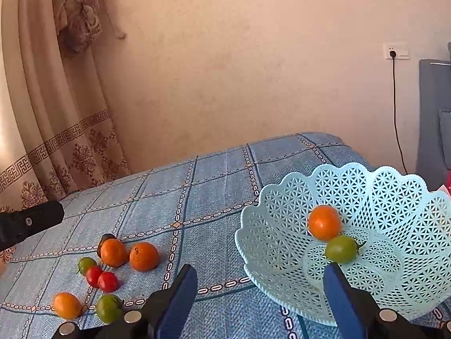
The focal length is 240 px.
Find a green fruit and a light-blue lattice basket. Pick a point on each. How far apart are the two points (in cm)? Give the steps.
Green fruit: pixel (340, 248), depth ~ 21.7 cm
Light-blue lattice basket: pixel (400, 201), depth ~ 25.1 cm
Offset in the image plane ~ 10.0 cm
Depth offset = 25.1 - 21.7 = 3.4 cm
Straight-line distance = sqrt(offset in the image plane**2 + depth offset**2) = sqrt(10.0**2 + 3.4**2) = 10.6 cm
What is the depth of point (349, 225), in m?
0.274
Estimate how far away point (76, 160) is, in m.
0.746
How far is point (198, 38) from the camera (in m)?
0.907
